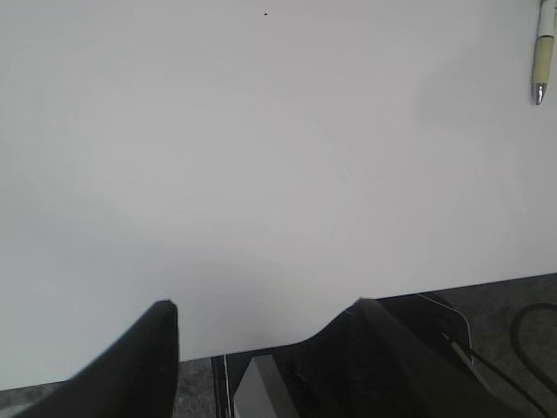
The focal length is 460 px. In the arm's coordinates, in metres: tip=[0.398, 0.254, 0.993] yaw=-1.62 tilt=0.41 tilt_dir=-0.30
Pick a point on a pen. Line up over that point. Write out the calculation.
Pen: pixel (545, 40)
Spot straight below the gripper: (225, 262)
Error right in the picture ≈ 0.247 m
Error up in the picture ≈ 0.175 m
Picture right, in the arm's axes = (cos(yaw), sin(yaw)) = (cos(-1.62), sin(-1.62)) = (-0.049, -0.999)
Picture up, in the arm's axes = (-sin(yaw), cos(yaw)) = (0.999, -0.049)
Move = error right · picture right + error up · picture up = 0.247 · (-0.049, -0.999) + 0.175 · (0.999, -0.049) = (0.163, -0.255) m
New position = tip + move = (0.398, 0.254) + (0.163, -0.255) = (0.561, -0.001) m
Length of the move = √(0.163² + (-0.255)²) = 0.303 m
Lined up before the move (within 0.02 m)? 0.303 ≥ 0.02, so no
